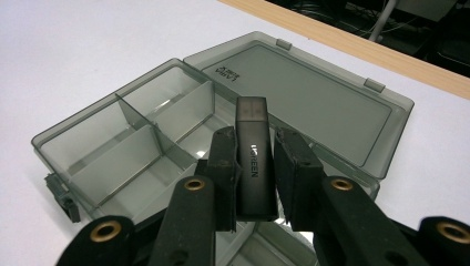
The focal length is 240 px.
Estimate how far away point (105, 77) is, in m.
0.27
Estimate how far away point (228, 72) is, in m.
0.26
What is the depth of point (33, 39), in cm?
30.5
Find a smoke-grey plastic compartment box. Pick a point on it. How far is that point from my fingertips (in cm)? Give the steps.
Where the fingertips would meet: pixel (253, 146), depth ≈ 11.2 cm
Smoke-grey plastic compartment box: pixel (118, 152), depth ≈ 16.2 cm
Forward = object depth - fingertip depth = 16.2 - 11.2 = 5.0 cm
Right of the fingertips ≈ -8.7 cm
Down from the fingertips ≈ 0.7 cm
Straight-line distance = √(forward² + right² + down²) = √(5.0² + (-8.7)² + 0.7²) = 10.1 cm
